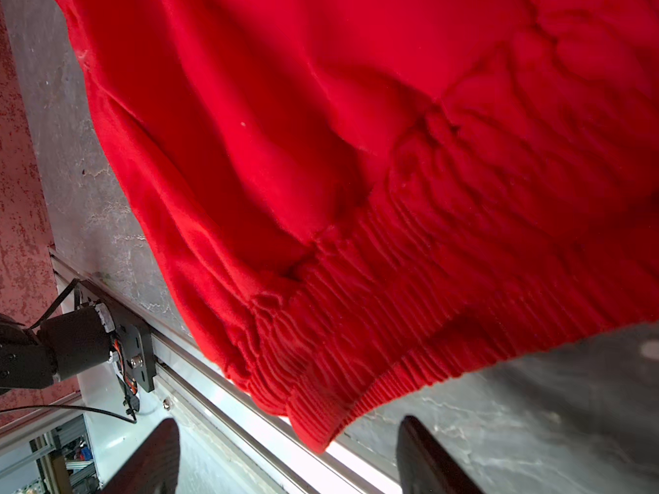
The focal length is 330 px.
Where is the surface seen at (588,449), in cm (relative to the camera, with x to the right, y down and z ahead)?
(7.0, 5.2, 10.1)

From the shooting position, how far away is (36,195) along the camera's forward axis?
504mm

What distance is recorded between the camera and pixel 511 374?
109mm

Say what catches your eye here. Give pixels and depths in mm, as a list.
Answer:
- waistband (406,287): 96 mm

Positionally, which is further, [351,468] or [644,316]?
[351,468]

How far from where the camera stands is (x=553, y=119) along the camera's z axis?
75 millimetres

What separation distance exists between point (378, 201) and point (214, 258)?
0.204ft

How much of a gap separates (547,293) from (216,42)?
120mm

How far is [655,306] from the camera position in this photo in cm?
8.2

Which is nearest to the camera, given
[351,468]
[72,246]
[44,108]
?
[351,468]

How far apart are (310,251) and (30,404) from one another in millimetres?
743

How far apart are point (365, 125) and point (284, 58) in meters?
0.034

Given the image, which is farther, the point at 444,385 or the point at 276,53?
the point at 444,385

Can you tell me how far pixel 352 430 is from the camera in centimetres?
15.6

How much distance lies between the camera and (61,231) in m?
0.438

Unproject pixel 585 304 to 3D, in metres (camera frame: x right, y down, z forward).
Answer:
(0.060, 0.013, 0.088)

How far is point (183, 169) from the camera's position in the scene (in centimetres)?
12.3

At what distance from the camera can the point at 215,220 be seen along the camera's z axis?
0.117m
